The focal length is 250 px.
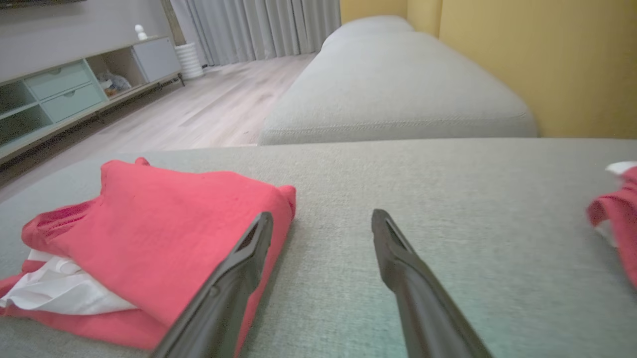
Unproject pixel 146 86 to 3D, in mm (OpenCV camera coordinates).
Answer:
(-1549, -1016, 2163)

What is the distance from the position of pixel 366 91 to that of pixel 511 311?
492mm

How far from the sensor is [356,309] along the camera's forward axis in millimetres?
143

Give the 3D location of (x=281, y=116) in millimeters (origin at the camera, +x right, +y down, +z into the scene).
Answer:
(-81, -180, 530)

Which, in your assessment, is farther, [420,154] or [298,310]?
[420,154]

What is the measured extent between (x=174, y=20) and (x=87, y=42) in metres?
0.959

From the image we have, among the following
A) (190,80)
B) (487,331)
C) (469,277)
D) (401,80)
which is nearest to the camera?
(487,331)

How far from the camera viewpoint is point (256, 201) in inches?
6.54

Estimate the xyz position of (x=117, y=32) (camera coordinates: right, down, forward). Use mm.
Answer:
(-1888, -1570, 2205)

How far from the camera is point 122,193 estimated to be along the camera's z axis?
0.621 ft

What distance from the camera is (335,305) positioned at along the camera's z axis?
0.146 meters

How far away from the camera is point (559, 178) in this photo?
8.38 inches

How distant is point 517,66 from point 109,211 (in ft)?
2.453

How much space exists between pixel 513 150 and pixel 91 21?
313.3cm

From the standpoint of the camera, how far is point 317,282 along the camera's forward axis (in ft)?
0.521

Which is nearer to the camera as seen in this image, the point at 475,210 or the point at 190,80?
the point at 475,210

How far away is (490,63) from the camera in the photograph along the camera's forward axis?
2.134 ft

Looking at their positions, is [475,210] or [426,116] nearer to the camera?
[475,210]

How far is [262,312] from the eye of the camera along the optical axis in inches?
5.90

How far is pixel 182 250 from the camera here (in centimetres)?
14.9

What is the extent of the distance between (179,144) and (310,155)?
4.401ft

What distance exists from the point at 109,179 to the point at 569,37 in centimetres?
66.6

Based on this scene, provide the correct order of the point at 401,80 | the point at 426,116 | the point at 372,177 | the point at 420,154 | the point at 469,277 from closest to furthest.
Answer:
the point at 469,277
the point at 372,177
the point at 420,154
the point at 426,116
the point at 401,80
